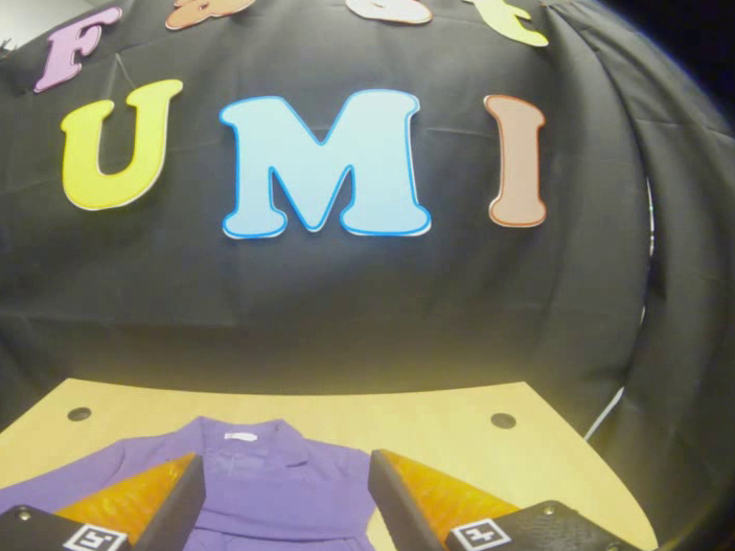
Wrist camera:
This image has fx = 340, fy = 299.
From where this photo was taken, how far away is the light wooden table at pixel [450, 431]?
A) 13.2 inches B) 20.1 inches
B)
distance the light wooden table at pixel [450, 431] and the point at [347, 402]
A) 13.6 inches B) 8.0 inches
B)
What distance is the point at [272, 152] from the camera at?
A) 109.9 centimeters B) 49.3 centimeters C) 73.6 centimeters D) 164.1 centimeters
B)
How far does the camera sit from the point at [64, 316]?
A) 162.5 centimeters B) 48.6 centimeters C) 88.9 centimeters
B)
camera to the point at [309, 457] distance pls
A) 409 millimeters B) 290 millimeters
A)
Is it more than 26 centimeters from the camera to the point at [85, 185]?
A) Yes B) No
A)
